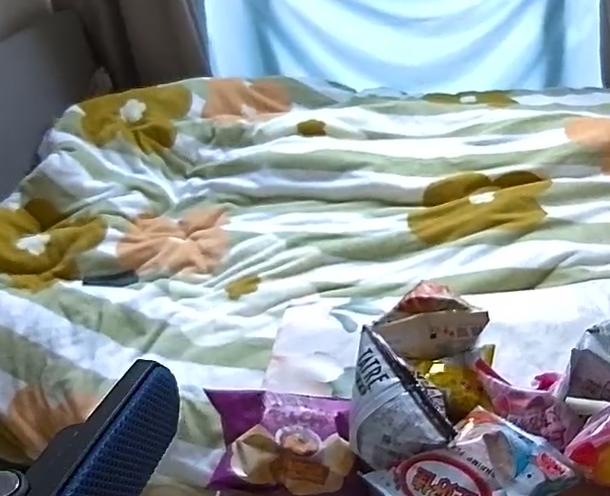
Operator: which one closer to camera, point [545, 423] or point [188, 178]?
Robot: point [545, 423]
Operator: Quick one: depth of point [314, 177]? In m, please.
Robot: 1.337
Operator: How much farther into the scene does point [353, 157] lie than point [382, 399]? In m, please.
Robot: 0.904
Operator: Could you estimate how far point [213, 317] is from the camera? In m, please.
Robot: 1.065
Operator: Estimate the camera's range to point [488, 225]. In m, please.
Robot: 1.096
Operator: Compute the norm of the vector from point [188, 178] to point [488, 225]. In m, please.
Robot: 0.798
